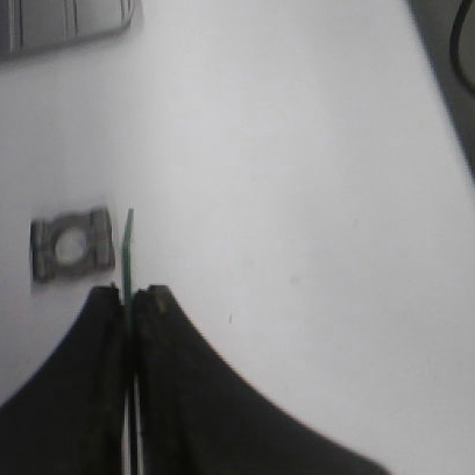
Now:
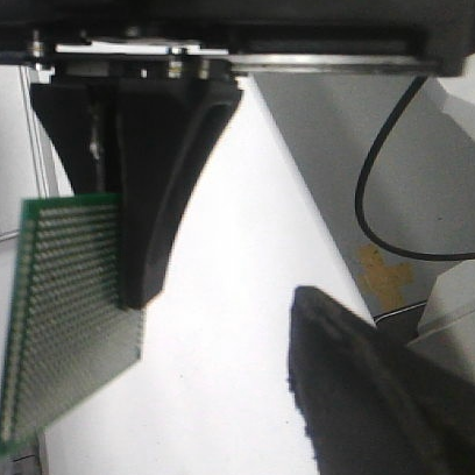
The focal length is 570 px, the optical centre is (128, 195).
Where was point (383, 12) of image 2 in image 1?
moved
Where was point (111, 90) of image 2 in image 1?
out of view
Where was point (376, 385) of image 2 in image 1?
on the gripper
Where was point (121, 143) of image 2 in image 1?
moved
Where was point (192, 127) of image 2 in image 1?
moved
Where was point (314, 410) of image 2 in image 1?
on the gripper
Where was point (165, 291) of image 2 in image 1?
[248, 96]
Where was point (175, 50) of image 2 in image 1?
out of view
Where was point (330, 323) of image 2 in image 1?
on the gripper
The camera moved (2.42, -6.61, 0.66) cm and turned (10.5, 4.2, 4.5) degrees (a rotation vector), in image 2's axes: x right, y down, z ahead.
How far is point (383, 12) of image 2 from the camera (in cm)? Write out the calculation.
Match in image 1: it moved, so can't triangulate
Estimated depth ≈ 13.3 cm
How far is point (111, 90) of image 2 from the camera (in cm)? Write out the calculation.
Match in image 1: out of view, so can't triangulate
Estimated depth ≈ 15.2 cm
